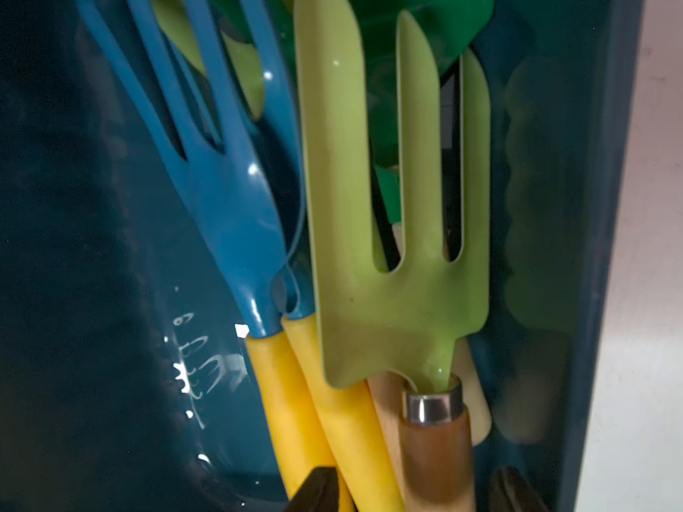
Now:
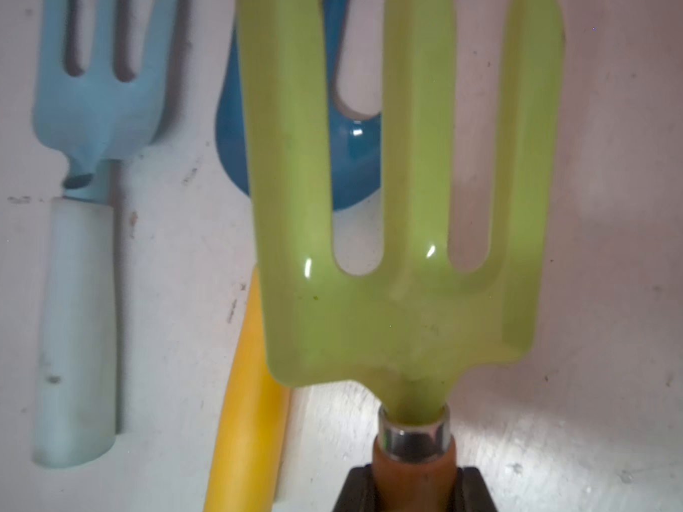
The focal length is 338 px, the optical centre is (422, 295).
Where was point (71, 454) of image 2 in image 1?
out of view
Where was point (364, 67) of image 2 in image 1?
out of view
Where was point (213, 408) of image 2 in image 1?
out of view
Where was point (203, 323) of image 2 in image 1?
out of view
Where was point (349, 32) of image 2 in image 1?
out of view
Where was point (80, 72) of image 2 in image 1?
out of view
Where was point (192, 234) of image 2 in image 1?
out of view
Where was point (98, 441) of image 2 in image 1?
out of view
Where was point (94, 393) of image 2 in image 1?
out of view
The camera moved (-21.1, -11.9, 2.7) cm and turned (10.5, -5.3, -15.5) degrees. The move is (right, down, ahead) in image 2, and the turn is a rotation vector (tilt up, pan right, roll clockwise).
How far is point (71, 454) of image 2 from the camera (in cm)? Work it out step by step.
Match in image 1: out of view, so can't triangulate
Depth by eye ≈ 13.9 cm
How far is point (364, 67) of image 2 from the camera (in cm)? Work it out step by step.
Match in image 1: out of view, so can't triangulate
Depth by eye ≈ 12.3 cm
